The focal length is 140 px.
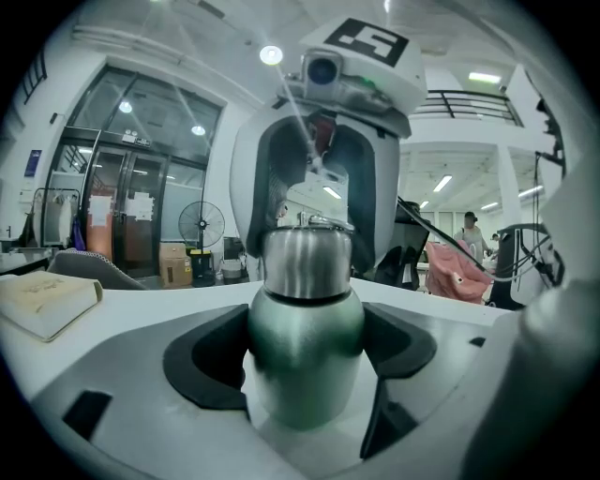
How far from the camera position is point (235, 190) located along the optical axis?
0.221ft

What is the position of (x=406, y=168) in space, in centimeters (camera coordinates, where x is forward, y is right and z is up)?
(248.8, 224.5, 154.3)

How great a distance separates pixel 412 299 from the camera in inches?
9.49

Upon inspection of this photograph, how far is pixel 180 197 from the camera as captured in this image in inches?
94.31

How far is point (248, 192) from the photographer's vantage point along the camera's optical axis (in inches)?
2.66

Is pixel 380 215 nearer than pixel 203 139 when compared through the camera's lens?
Yes

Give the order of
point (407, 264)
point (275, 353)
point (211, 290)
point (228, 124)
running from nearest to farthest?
point (275, 353)
point (211, 290)
point (407, 264)
point (228, 124)

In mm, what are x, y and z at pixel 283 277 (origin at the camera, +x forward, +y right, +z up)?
(66, -9, -18)

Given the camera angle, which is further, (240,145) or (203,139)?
(203,139)

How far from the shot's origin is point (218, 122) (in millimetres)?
2636

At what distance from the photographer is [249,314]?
0.260 ft

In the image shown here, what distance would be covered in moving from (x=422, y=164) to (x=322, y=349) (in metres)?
3.553

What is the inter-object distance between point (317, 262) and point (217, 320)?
0.198 feet

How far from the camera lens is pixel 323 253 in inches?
2.54

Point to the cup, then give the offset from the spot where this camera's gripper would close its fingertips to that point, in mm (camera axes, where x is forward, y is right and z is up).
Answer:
(306, 323), offset (-46, -7, 12)

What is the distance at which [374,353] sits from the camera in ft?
0.231

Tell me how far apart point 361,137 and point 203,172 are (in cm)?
387.3

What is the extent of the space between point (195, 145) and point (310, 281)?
4.078m
